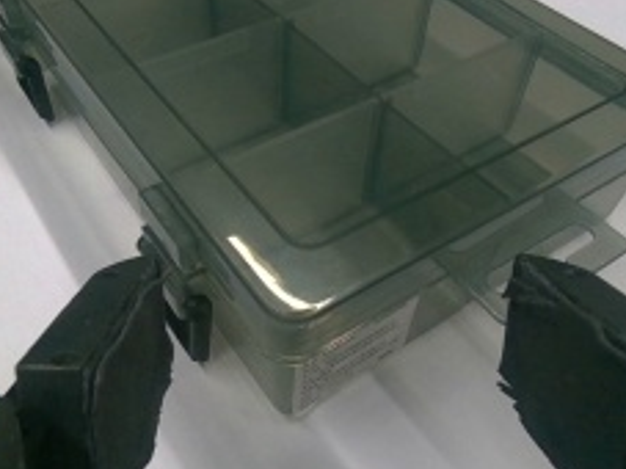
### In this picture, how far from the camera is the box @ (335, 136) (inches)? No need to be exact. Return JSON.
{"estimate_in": 6}

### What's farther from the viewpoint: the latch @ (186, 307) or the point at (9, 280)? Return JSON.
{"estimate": "point at (9, 280)"}

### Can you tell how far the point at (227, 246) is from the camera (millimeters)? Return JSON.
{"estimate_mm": 123}

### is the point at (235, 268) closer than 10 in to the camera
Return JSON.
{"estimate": true}

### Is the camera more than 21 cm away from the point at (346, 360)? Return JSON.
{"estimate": false}

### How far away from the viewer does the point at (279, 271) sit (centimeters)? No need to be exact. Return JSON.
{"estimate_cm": 12}

